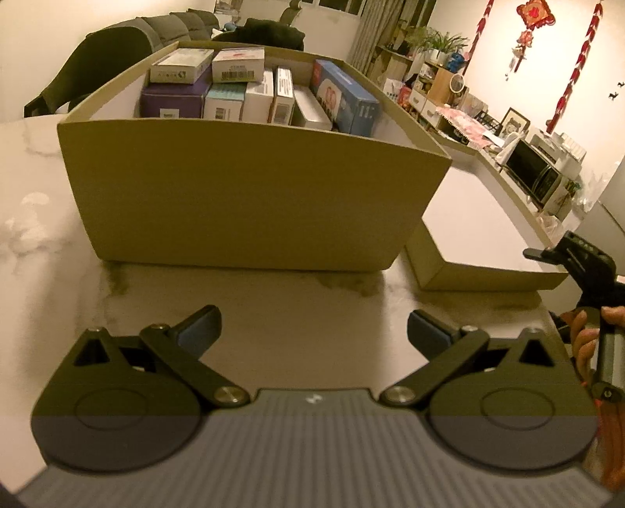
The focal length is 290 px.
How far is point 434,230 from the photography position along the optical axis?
299mm

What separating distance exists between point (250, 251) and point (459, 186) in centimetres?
34.8

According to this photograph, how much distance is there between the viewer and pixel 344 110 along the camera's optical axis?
0.854 ft

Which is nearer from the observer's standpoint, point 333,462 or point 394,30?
point 333,462

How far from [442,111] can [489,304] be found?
7.988ft

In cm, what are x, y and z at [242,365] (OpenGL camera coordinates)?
(-4.2, -7.1, -15.3)

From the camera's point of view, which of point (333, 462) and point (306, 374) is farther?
point (306, 374)

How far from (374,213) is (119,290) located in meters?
0.177

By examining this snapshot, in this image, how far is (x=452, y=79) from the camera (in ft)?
7.109

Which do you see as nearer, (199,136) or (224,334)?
(199,136)

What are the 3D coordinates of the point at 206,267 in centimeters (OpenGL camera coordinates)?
(-7.7, -1.7, -19.4)

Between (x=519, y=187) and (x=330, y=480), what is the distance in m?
1.892

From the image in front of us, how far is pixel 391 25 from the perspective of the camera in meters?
3.147

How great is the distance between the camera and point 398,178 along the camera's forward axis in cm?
16.1

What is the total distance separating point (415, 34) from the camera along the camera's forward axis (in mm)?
2501

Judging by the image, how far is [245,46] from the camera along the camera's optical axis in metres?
0.297

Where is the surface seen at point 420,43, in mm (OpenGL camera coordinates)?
(1142, 2170, -2445)

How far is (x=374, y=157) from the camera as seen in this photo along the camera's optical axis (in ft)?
0.484

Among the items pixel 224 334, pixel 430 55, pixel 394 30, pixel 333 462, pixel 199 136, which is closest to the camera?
pixel 333 462

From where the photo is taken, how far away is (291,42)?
0.667 metres

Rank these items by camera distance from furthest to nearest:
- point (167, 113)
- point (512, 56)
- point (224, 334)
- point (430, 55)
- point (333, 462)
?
point (430, 55)
point (512, 56)
point (167, 113)
point (224, 334)
point (333, 462)

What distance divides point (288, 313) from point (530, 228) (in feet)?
1.190

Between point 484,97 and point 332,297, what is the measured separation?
8.503ft
